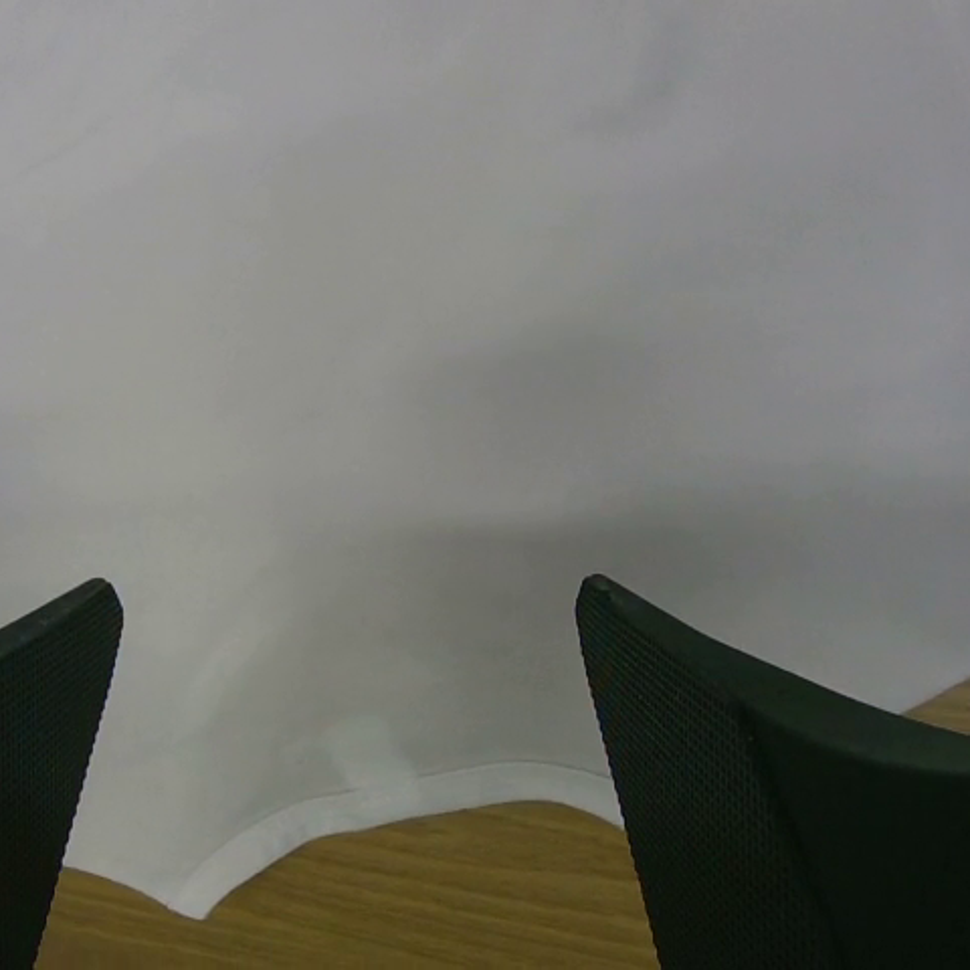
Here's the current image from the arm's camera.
Is the white cloth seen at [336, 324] less than 17cm from where the fingers end? Return a boolean.
=> true
